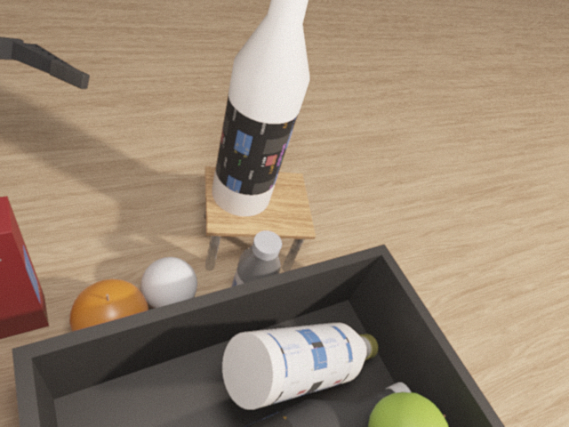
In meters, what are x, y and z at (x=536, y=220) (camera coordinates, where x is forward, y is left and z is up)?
(0.832, -0.485, -0.013)

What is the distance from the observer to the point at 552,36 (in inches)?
58.60

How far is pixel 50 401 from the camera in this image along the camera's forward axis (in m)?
0.417

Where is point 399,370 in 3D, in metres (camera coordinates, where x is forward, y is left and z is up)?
(0.535, -0.143, -0.195)

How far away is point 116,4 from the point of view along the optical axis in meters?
0.950

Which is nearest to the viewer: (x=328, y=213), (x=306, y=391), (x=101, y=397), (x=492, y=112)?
(x=306, y=391)

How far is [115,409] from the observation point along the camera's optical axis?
45.5 cm

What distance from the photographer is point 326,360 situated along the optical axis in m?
0.423

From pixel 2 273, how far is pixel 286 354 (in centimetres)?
26.7

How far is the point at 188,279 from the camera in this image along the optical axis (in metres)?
0.508

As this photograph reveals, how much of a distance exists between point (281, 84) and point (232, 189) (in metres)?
0.151

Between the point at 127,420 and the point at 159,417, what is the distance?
0.032 m

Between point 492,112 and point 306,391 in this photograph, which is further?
point 492,112

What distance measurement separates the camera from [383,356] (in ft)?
1.837

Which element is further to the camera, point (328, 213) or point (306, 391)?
point (328, 213)

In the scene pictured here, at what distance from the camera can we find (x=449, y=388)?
463 millimetres

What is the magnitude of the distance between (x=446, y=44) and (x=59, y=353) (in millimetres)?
1244
